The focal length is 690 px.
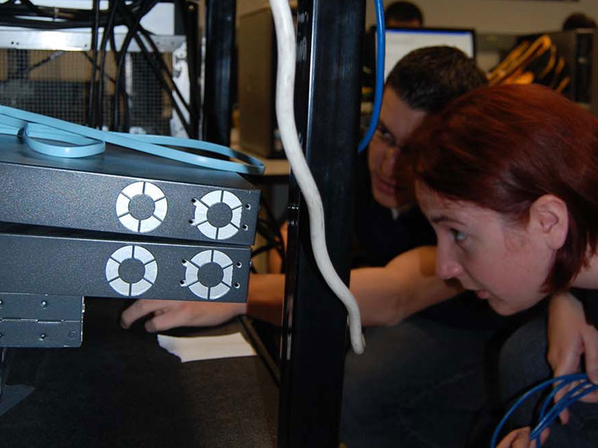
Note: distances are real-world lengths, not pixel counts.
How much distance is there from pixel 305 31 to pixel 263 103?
1663mm

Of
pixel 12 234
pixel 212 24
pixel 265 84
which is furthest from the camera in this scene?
pixel 265 84

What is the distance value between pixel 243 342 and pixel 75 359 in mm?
177

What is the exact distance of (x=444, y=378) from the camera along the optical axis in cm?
139

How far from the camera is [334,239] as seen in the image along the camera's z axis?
1.43 ft

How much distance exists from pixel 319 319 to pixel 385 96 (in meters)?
1.06

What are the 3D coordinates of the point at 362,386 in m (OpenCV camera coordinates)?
(0.13, 0.33, 1.41)

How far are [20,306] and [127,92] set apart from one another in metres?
0.59

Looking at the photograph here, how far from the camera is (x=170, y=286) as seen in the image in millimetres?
468

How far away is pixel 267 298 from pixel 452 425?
63cm

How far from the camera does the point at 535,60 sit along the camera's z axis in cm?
252

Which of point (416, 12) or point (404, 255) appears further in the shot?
point (416, 12)

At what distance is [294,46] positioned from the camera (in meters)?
0.36

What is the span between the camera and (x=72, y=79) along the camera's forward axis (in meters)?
0.98

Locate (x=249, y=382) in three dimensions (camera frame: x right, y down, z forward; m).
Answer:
(-0.05, 0.15, 0.63)

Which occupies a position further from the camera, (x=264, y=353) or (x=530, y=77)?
(x=530, y=77)

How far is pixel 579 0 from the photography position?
4.53 meters

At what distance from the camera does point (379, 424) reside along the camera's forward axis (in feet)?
4.54

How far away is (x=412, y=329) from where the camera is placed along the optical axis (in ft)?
4.90

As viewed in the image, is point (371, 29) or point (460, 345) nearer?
point (460, 345)

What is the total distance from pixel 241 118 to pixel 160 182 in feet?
6.43

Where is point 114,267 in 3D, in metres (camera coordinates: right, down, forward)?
(-0.12, 0.03, 0.46)

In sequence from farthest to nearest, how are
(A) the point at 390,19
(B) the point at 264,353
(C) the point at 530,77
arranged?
(A) the point at 390,19 > (C) the point at 530,77 > (B) the point at 264,353
